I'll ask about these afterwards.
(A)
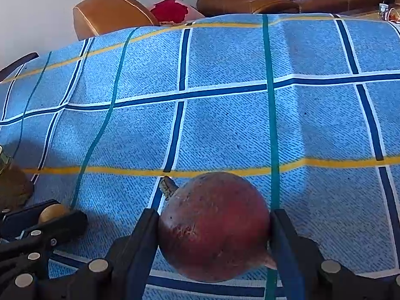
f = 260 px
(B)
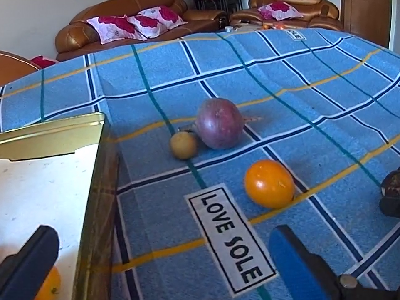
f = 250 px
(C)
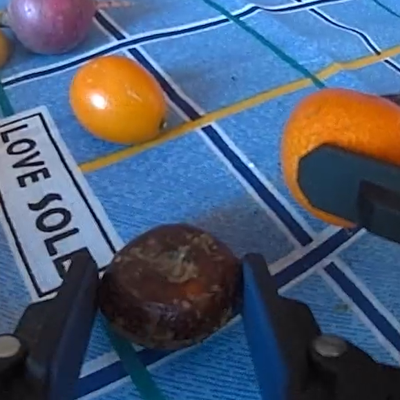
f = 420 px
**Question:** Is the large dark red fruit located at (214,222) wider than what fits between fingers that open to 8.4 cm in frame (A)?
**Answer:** Nope

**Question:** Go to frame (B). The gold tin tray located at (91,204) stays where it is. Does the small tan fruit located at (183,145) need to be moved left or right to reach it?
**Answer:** Left

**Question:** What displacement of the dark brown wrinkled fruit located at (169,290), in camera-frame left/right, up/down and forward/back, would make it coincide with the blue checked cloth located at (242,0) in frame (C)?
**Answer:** 5.2 cm to the right, then 14.6 cm up, then 17.6 cm forward

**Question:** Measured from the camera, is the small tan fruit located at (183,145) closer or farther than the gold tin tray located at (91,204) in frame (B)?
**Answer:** Farther

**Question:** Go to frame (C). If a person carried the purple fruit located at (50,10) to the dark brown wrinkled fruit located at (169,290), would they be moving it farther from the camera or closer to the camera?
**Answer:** Closer

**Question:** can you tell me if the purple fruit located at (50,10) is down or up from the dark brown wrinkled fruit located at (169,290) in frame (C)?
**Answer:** Up

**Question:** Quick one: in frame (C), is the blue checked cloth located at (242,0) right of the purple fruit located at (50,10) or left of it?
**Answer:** Right

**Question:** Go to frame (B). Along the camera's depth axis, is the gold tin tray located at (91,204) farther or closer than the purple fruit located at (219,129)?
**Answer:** Closer

